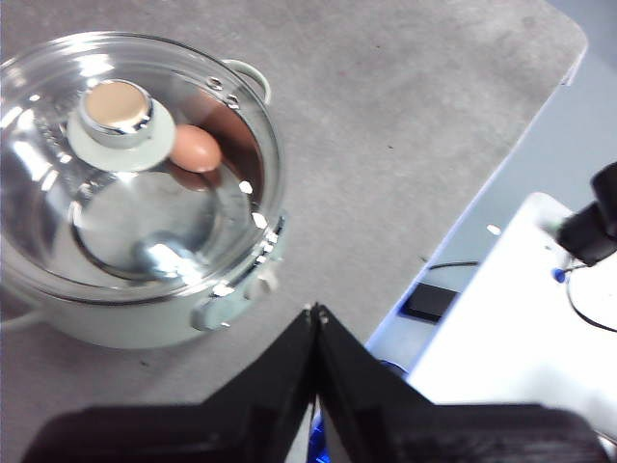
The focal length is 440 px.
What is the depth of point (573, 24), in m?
0.81
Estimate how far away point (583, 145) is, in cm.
187.1
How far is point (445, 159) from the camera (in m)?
0.60
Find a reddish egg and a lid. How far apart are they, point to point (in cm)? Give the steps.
Reddish egg: at (196, 153), depth ≈ 43.0 cm
Lid: at (108, 224), depth ≈ 44.1 cm
Gap in the image plane ≈ 11.4 cm
Depth gap = 44.1 - 43.0 = 1.1 cm
Straight-line distance = √(gap in the image plane² + depth gap²) = √(11.4² + 1.1²) = 11.5 cm
